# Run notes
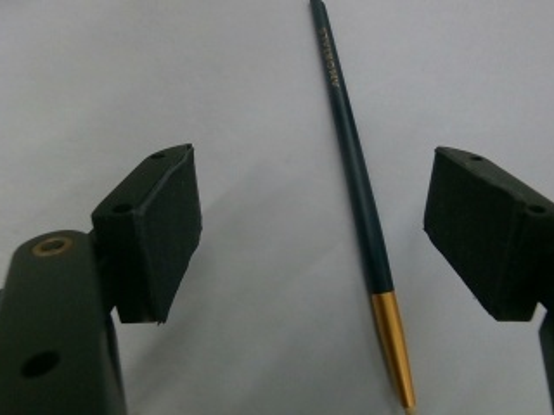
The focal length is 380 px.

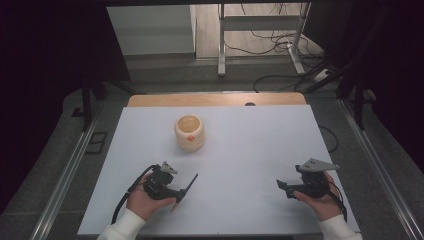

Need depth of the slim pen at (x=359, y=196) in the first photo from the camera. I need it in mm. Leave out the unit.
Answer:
128
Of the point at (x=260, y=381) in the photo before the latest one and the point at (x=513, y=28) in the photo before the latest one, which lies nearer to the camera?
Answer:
point at (x=260, y=381) in the photo before the latest one
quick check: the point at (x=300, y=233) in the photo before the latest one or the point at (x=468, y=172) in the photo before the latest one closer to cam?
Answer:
point at (x=468, y=172) in the photo before the latest one
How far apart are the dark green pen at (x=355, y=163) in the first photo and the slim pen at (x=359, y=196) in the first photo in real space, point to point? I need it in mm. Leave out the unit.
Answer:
12
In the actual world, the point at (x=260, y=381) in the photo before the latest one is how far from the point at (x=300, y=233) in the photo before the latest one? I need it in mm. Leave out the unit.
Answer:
49
